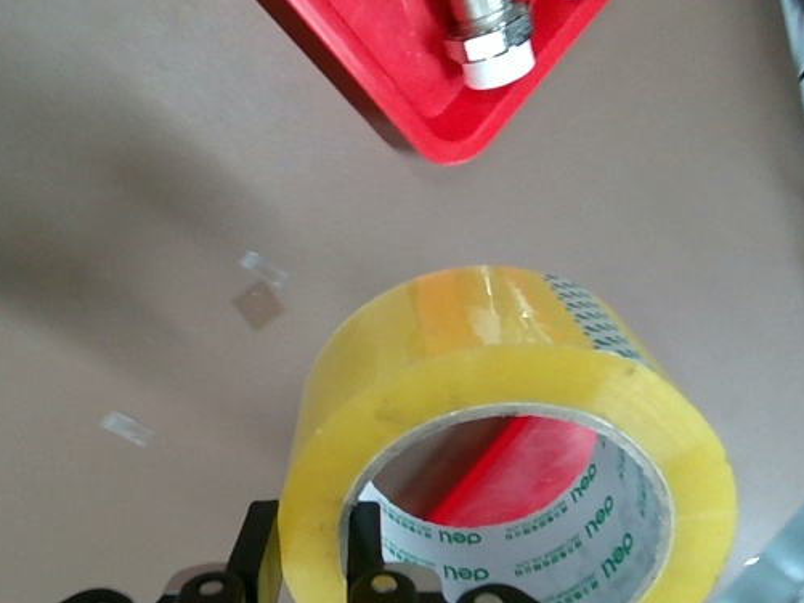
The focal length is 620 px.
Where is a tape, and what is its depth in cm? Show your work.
Position in the image: (456, 347)
Endpoints: (292, 451), (729, 468)
Apparent size = √((729 − 292)² + (468 − 451)²) = 437 px
Real size ≈ 9.7 cm
Depth = focal length × real size / apparent size = 620 × 9.7 / 437 = 13.8 cm
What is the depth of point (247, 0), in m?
0.319
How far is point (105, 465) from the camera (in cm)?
39.4
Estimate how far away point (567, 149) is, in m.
0.462
